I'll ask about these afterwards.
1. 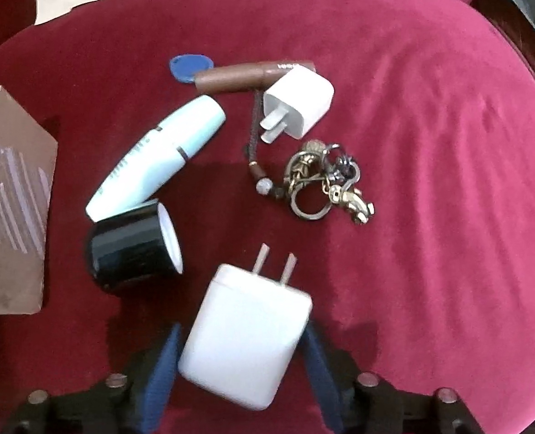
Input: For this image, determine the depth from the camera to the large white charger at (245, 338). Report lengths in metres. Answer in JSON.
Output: {"answer_m": 0.101}
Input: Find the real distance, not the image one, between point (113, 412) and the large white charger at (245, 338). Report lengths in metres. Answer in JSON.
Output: {"answer_m": 0.059}
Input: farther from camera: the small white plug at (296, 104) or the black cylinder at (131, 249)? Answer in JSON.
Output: {"answer": "small white plug"}
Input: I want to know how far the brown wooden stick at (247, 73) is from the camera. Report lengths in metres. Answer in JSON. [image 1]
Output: {"answer_m": 0.155}
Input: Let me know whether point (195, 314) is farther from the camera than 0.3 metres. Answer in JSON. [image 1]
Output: {"answer": false}
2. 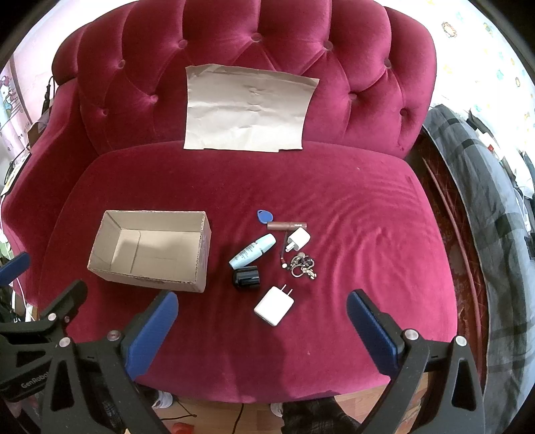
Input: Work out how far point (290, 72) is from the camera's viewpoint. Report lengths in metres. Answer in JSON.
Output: {"answer_m": 0.390}
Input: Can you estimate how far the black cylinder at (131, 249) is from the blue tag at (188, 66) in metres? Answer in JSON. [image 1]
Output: {"answer_m": 0.132}
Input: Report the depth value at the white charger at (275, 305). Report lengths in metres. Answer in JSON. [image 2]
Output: {"answer_m": 0.301}
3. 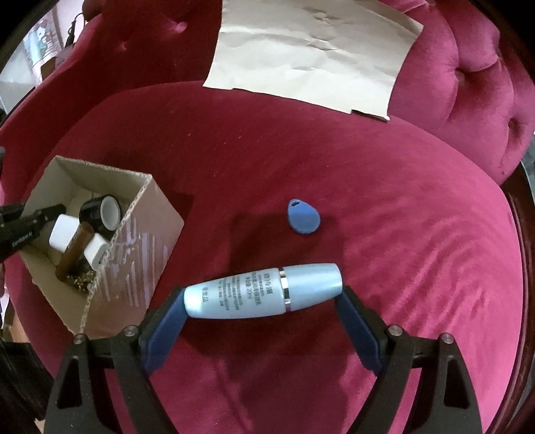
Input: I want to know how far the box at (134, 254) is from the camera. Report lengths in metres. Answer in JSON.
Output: {"answer_m": 0.118}
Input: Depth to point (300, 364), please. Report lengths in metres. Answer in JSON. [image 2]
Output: {"answer_m": 0.281}
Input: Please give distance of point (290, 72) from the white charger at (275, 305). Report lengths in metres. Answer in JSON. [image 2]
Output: {"answer_m": 0.509}
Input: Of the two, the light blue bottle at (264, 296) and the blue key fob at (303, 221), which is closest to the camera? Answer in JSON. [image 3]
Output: {"answer": "light blue bottle"}
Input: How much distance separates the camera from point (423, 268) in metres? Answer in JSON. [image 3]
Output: {"answer_m": 0.154}
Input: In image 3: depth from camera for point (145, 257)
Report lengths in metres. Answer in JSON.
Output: {"answer_m": 0.131}
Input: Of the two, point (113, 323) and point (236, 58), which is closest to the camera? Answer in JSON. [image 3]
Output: {"answer": "point (113, 323)"}
